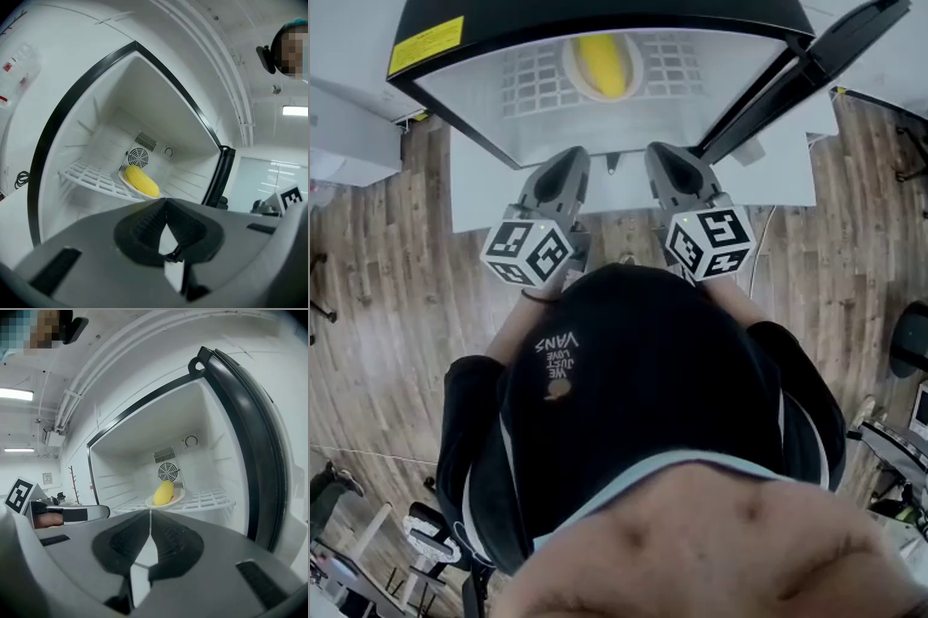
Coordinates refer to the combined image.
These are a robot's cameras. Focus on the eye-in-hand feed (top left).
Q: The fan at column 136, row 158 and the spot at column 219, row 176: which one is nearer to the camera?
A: the spot at column 219, row 176
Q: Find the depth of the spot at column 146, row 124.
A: 34.5 cm
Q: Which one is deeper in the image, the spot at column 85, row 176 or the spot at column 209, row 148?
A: the spot at column 209, row 148
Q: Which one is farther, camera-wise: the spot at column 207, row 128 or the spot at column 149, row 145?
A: the spot at column 149, row 145
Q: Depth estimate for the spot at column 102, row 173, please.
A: 24.2 cm
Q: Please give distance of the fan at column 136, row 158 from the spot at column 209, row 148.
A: 27.2 cm
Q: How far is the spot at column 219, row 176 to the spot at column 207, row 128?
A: 17.1 cm
